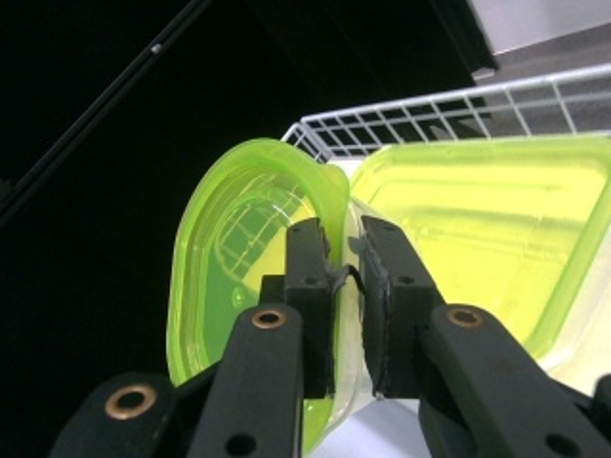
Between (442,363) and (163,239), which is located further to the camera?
(163,239)

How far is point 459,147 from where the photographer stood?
0.710 feet

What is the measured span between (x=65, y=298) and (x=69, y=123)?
453 millimetres

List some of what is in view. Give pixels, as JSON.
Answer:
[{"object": "translucent lime-green plastic tub", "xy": [230, 277]}]

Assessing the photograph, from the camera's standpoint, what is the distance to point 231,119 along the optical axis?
1.25 metres

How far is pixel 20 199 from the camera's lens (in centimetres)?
96.1

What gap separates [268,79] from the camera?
4.205 ft

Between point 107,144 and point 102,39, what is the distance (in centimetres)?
25.5

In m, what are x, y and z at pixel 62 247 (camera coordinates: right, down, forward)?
(-0.622, 0.046, 1.054)

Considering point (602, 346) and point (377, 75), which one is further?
point (377, 75)

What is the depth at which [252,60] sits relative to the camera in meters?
1.24

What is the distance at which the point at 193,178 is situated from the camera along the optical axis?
4.011ft

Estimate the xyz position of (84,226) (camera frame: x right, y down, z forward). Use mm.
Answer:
(-574, -8, 1077)

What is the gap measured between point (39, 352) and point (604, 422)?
127.9cm

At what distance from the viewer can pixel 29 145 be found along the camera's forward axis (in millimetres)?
977

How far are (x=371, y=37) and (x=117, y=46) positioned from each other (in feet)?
2.42

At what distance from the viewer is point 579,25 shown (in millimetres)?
1500

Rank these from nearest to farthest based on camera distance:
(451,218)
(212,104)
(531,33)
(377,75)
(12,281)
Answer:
(451,218) → (12,281) → (212,104) → (377,75) → (531,33)
